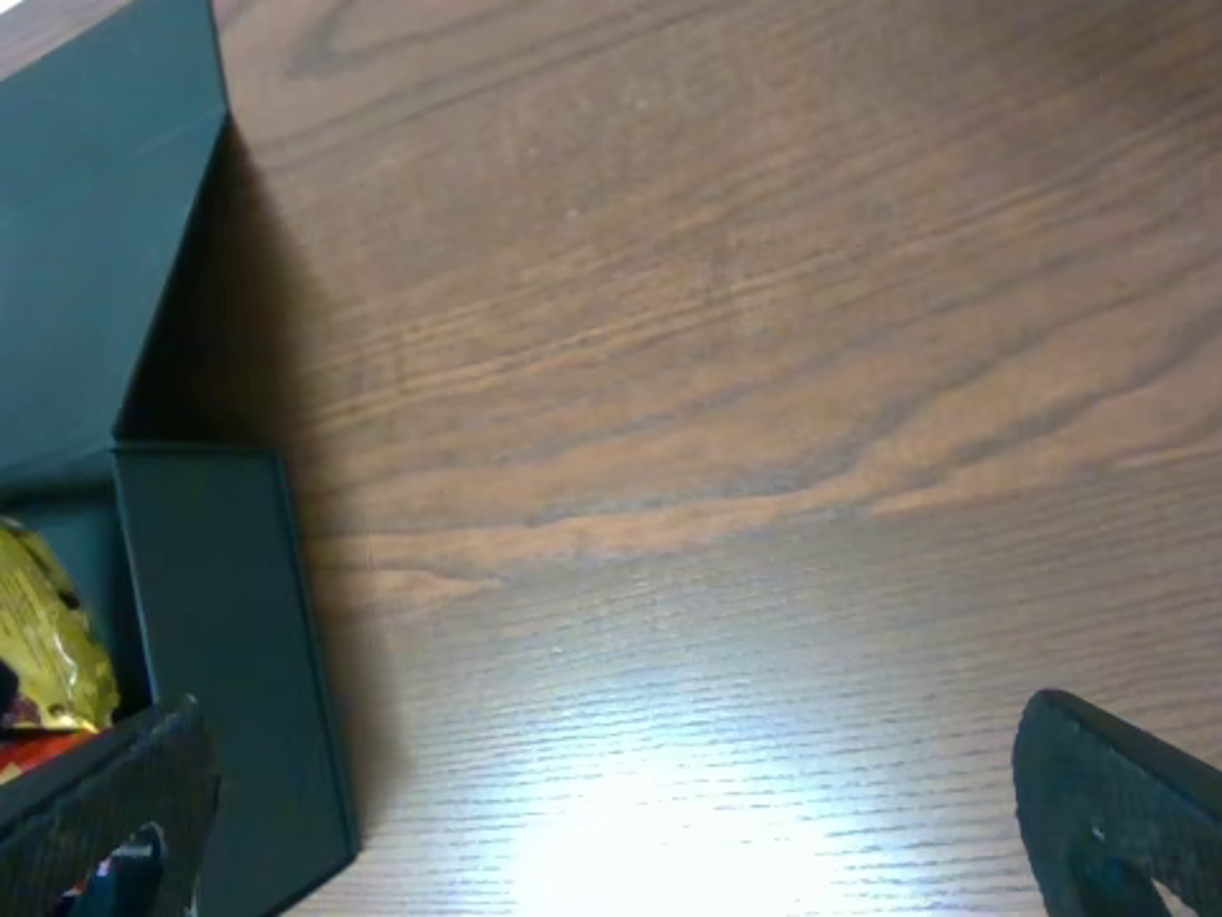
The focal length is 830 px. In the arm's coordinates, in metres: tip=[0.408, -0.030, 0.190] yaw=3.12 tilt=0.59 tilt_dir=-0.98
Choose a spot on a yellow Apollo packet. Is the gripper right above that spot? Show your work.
Yellow Apollo packet: pixel (8, 615)
Where the gripper would land: (817, 584)
Gap right in the image ≈ -0.296 m
Gap up in the image ≈ -0.019 m
Image right, in the arm's axes = (cos(yaw), sin(yaw)) = (cos(3.12), sin(3.12)) = (-1.000, 0.022)
Image up, in the arm's axes = (-sin(yaw), cos(yaw)) = (-0.022, -1.000)
Move = gap right × image right + gap up × image up = -0.296 × (-1.000, 0.022) + (-0.019) × (-0.022, -1.000) = (0.296, 0.012) m
Target = tip + move = (0.408, -0.030) + (0.296, 0.012) = (0.704, -0.018) m
Distance to move = √(0.296² + 0.012²) = 0.296 m
Lined up (within 0.02 m)? 0.296 ≥ 0.02, so no
